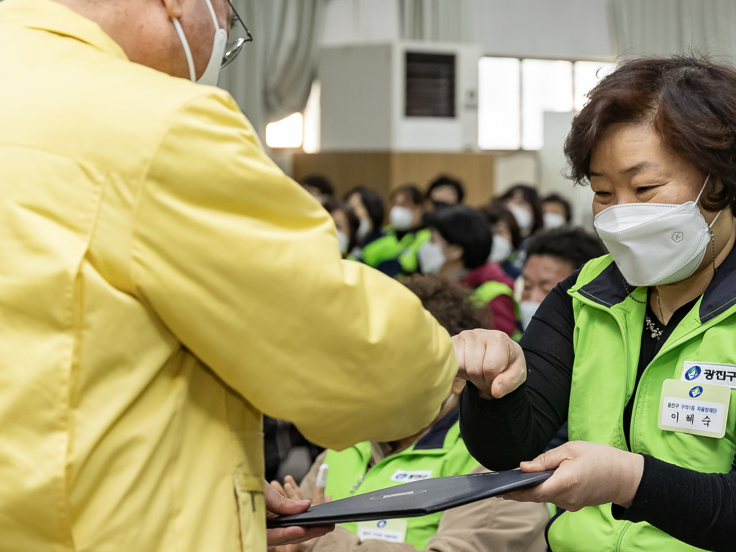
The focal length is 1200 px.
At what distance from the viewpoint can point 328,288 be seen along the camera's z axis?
1.06 metres

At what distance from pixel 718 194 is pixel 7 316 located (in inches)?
33.2

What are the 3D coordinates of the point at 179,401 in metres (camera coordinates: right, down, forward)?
(-0.17, 0.11, 1.10)

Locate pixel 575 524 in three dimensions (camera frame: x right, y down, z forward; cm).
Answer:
(25, 31, 147)

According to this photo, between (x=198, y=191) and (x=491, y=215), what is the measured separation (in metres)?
5.65

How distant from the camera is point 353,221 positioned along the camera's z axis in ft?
22.4

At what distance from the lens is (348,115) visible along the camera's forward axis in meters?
10.5

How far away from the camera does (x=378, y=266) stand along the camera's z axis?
6.19 m

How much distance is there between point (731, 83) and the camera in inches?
56.6

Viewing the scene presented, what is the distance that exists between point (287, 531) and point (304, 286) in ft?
2.11

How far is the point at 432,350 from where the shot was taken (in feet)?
3.76

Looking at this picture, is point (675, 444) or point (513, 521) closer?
point (675, 444)

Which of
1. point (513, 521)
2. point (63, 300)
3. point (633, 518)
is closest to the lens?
point (63, 300)

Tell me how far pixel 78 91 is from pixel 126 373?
252 mm

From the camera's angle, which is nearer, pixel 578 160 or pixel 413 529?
pixel 578 160

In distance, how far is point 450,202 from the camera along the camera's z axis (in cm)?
782

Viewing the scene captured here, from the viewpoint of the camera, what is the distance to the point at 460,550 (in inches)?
82.5

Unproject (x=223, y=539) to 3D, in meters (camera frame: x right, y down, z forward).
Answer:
(-0.13, 0.24, 1.12)

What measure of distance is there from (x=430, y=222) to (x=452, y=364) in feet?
13.1

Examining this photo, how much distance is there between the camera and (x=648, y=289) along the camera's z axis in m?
1.56

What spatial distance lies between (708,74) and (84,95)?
76cm

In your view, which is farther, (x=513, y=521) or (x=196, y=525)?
(x=513, y=521)

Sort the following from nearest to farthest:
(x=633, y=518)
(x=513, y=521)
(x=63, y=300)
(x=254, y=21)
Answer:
(x=63, y=300) < (x=633, y=518) < (x=513, y=521) < (x=254, y=21)
